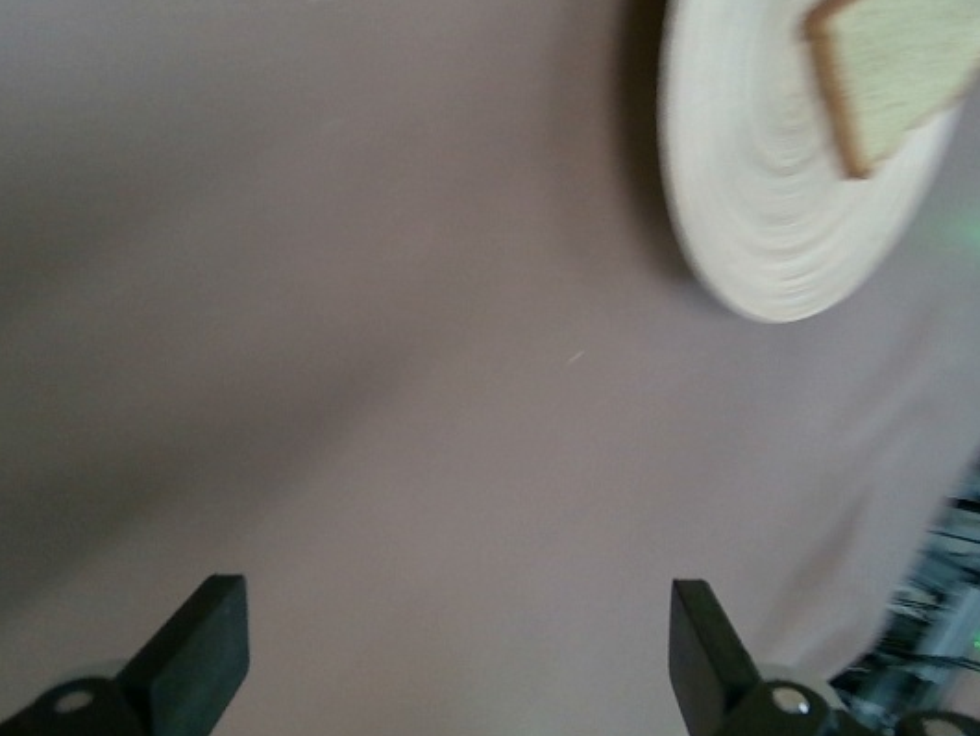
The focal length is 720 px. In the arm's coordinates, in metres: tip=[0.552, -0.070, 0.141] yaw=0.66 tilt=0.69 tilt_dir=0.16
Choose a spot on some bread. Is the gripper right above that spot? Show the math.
Bread: pixel (905, 36)
Going straight down, the gripper lands at: (255, 373)
Offset right in the image ≈ 0.402 m
Offset up in the image ≈ 0.110 m
Image right, in the arm's axes = (cos(yaw), sin(yaw)) = (cos(0.66), sin(0.66)) = (0.790, 0.613)
Image up, in the arm's axes = (-sin(yaw), cos(yaw)) = (-0.613, 0.790)
Move = offset right × image right + offset up × image up = 0.402 × (0.790, 0.613) + 0.110 × (-0.613, 0.790) = (0.250, 0.333) m
Goal = tip + move = (0.552, -0.070) + (0.250, 0.333) = (0.802, 0.263) m
Length of the move = √(0.250² + 0.333²) = 0.416 m
Lined up (within 0.02 m)? 0.416 ≥ 0.02, so no
